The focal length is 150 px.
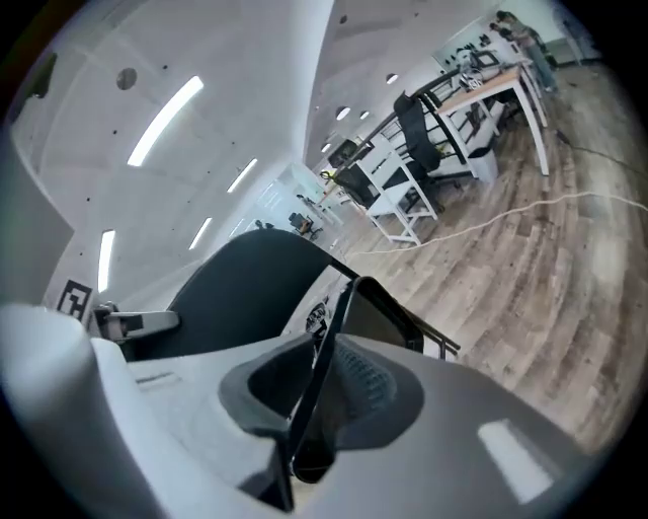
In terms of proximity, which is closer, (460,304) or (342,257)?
(460,304)

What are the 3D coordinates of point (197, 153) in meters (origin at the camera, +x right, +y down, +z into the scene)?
(-3.013, -2.495, 2.553)

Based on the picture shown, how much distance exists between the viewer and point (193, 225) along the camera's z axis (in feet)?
14.715

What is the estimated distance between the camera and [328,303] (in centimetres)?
177.4

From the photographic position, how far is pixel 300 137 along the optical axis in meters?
3.530

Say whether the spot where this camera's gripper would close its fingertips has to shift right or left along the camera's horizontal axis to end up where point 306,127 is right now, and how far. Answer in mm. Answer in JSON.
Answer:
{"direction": "left", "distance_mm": 428}

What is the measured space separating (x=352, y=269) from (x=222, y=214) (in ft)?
17.338

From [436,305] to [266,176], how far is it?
5.790 meters

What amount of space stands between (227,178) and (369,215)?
5.355 m

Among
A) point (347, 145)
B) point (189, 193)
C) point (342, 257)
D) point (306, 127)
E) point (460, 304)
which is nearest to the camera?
point (460, 304)

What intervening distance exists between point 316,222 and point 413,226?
428.6 centimetres

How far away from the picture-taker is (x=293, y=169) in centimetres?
508.4

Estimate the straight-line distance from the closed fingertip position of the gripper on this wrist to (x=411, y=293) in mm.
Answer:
1124

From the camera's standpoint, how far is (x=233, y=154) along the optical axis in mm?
3726

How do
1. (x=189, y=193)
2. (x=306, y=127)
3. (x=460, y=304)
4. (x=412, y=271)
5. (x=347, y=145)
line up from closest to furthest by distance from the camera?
(x=460, y=304), (x=412, y=271), (x=347, y=145), (x=306, y=127), (x=189, y=193)

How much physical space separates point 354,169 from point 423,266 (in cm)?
118.8

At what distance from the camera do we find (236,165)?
4280mm

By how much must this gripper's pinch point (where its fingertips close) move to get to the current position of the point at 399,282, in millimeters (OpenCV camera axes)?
(617, 140, 1066)

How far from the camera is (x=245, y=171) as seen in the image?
12.209 feet

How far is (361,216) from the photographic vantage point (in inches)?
116.91

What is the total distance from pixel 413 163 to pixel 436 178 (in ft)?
1.776

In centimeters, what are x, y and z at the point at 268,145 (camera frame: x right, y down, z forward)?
(-199.6, -402.3, 451.1)

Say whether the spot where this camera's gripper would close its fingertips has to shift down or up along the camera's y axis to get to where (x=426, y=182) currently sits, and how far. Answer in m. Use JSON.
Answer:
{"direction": "up", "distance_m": 0.895}

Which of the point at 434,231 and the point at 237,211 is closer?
the point at 434,231

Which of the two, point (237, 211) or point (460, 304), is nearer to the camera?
point (460, 304)

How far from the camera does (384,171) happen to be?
1019mm

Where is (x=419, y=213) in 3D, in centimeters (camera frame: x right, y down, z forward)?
(98.2, -47.1, 140.3)
